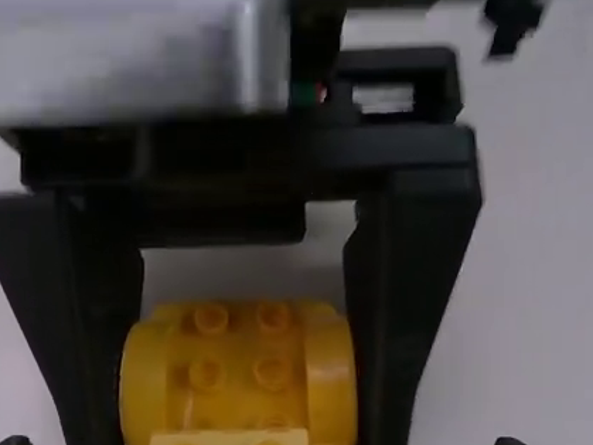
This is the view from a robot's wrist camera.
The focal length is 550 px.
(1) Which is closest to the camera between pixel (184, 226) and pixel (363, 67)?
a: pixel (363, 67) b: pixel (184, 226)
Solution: a
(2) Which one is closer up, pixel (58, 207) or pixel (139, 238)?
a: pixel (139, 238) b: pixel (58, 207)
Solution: b
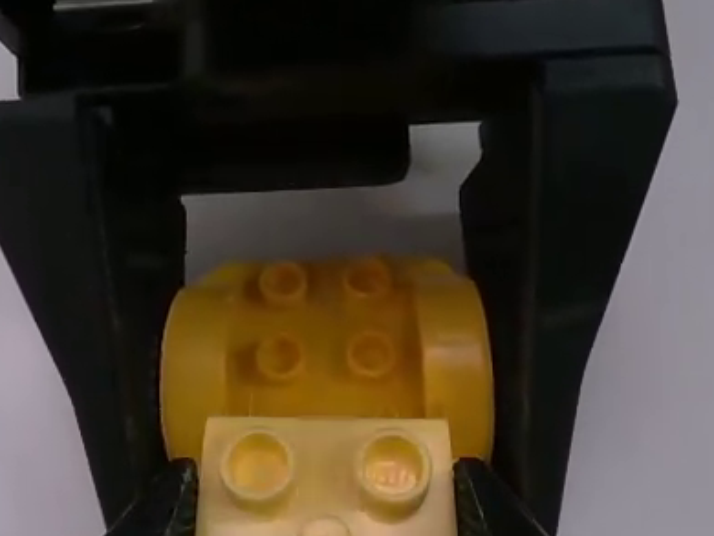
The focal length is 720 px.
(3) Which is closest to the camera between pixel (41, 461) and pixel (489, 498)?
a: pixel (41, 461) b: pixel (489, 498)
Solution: b
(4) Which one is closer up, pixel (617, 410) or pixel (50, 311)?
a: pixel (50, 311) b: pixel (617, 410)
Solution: a
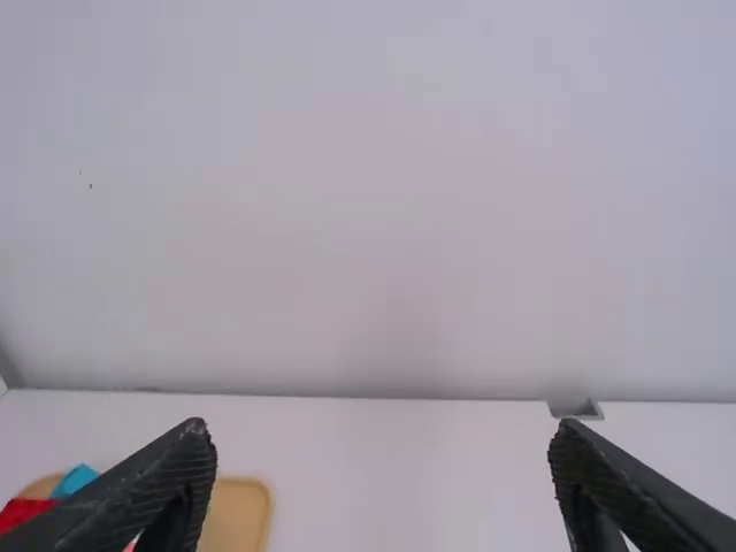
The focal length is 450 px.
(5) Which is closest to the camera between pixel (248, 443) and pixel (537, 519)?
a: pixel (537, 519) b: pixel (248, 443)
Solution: a
